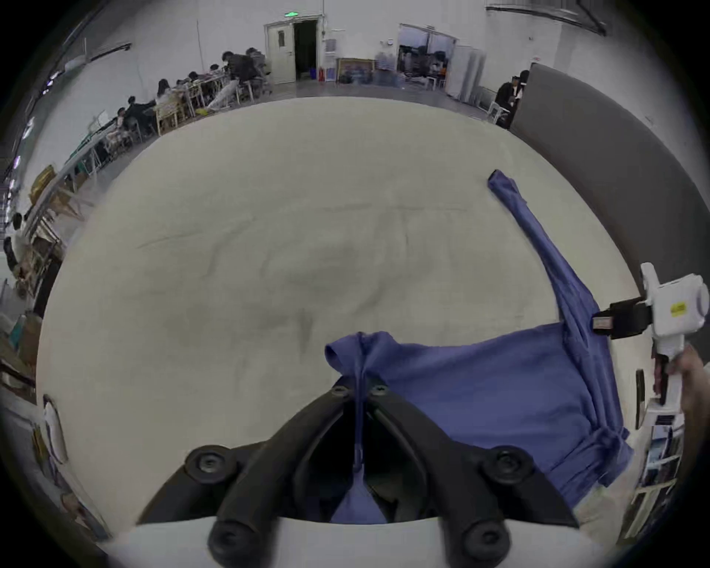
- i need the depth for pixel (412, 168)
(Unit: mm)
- Roughly 346 mm.
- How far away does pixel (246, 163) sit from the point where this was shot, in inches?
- Roughly 13 in.
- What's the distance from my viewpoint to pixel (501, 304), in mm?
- Roughly 215 mm.
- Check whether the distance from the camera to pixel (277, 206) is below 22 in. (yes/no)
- Yes.
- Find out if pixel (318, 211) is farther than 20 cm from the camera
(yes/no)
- Yes.
